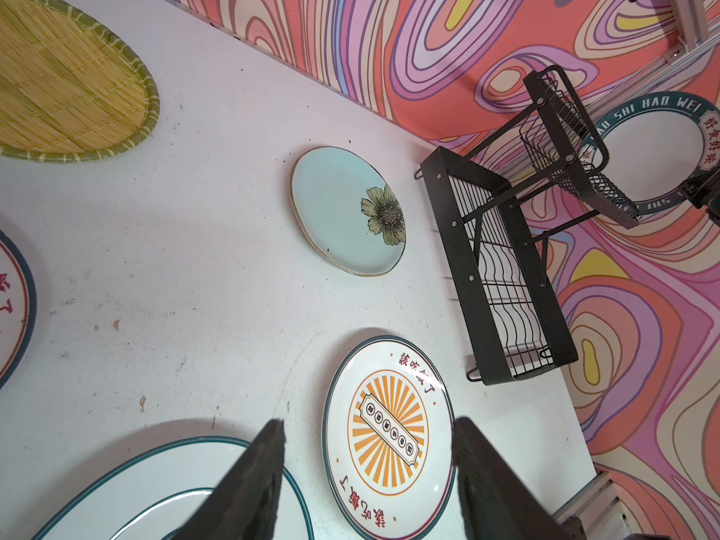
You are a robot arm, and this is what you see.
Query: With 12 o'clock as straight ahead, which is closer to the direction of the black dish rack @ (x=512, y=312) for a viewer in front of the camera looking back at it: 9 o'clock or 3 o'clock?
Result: 9 o'clock
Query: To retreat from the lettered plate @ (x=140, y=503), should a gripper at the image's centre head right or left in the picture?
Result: right
